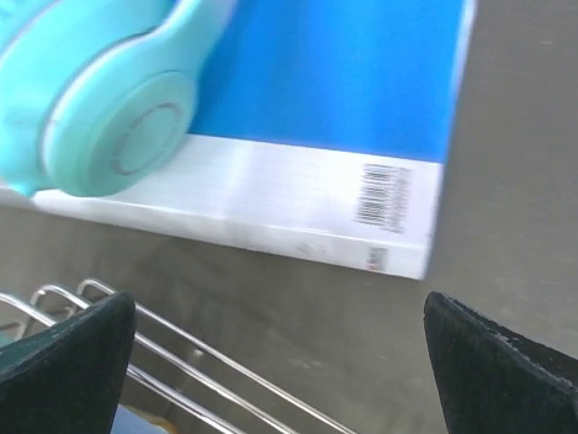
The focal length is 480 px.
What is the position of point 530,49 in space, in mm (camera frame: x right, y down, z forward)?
(96, -66, 194)

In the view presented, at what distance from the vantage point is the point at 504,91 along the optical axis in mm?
198

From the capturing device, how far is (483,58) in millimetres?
198

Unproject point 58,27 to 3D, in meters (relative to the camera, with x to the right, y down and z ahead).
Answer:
(-0.070, -0.058, 0.149)

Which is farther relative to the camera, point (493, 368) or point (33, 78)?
point (33, 78)

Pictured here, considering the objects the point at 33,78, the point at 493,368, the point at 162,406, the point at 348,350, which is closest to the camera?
the point at 493,368

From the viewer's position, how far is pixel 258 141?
8.38 inches

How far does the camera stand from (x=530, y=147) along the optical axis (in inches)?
7.82

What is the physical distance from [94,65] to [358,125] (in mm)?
105

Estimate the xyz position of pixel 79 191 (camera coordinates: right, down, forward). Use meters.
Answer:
(-0.076, -0.009, 0.176)

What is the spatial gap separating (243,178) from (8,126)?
3.63 inches

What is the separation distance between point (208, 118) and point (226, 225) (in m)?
0.047

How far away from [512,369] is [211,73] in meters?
0.172

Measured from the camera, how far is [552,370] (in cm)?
8.7

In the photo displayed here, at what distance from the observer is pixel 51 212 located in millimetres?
247

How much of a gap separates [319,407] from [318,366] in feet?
0.070

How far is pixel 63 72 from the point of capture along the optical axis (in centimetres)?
15.0

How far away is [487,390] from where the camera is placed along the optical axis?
10.2 centimetres

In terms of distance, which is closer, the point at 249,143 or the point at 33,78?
the point at 33,78

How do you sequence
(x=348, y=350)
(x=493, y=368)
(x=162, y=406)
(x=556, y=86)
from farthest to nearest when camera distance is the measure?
1. (x=162, y=406)
2. (x=348, y=350)
3. (x=556, y=86)
4. (x=493, y=368)

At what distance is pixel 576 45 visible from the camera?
0.624 feet

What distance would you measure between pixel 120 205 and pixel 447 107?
0.152 metres

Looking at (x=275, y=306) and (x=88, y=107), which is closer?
(x=88, y=107)
